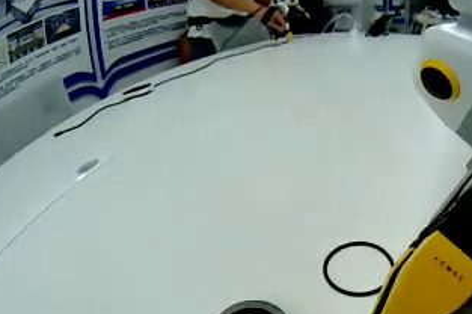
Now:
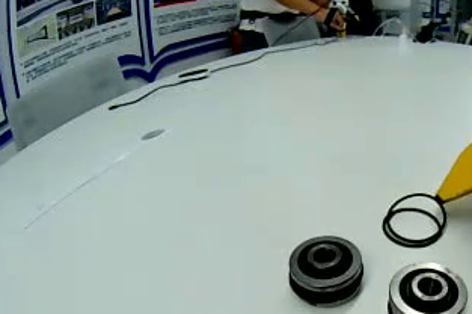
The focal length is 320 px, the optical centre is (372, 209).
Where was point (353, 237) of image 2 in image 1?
[284, 296]
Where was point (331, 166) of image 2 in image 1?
[264, 196]
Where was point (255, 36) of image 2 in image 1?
[203, 43]
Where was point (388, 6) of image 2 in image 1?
[339, 2]
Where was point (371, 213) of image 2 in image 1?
[309, 256]
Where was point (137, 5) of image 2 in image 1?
[86, 19]
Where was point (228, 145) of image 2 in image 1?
[159, 176]
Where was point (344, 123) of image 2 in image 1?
[284, 137]
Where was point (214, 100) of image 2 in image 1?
[153, 120]
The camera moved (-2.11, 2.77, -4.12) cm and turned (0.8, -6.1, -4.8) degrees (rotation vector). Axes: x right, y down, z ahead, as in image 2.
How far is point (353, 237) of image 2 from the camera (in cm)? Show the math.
Same point in image 1: (284, 296)
Lens distortion: small
With the camera's turn undone = (284, 296) rotated by (-0.8, 6.1, 4.8) degrees = (313, 293)
Shift in y = 293 − 237 = 56 px
Pixels from centre = 293 − 209 = 84 px
Depth = (focal length × move down − pixels from centre × move ahead) ÷ shift = (320 × 2.77 − 84 × (-4.12)) ÷ 56 = (886.4 − (-346.08)) ÷ 56 = 1232.48 ÷ 56 = 22.0 cm
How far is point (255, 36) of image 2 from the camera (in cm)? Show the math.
Same point in image 1: (203, 43)
Lens distortion: too large to triangulate
Depth ≈ 136.6 cm
